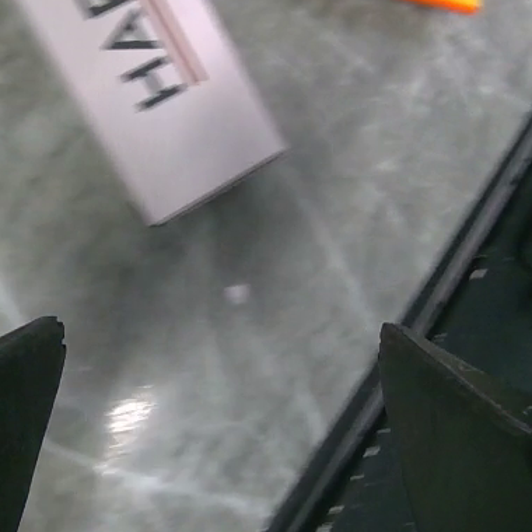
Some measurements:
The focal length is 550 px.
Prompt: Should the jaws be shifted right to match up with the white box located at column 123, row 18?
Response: nope

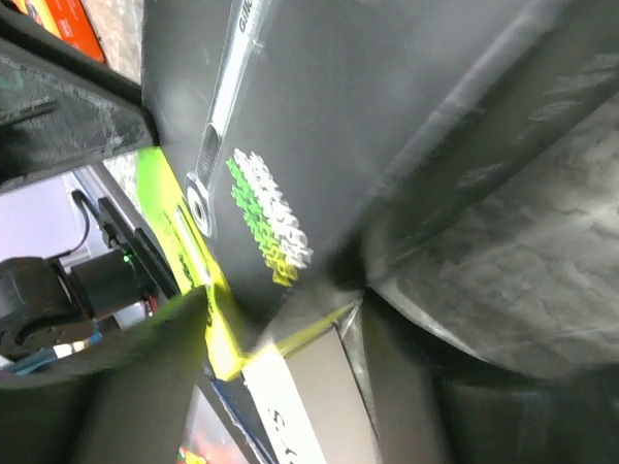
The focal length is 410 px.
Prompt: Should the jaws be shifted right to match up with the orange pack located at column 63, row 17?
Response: nope

